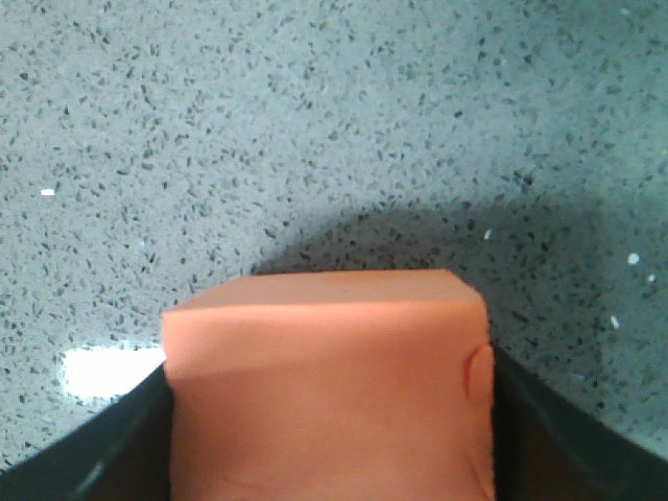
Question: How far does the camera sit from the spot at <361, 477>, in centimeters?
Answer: I'd estimate 9.6 cm.

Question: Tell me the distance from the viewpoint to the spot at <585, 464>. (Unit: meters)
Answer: It's roughly 0.067 m from the lens.

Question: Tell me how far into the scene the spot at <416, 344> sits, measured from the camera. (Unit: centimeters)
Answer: Approximately 9.4 cm.

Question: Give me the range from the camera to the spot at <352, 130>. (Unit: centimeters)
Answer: Roughly 15.5 cm from the viewpoint.

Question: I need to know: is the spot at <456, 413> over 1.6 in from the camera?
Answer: Yes

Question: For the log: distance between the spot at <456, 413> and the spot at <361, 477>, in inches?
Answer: It's about 0.8 in.

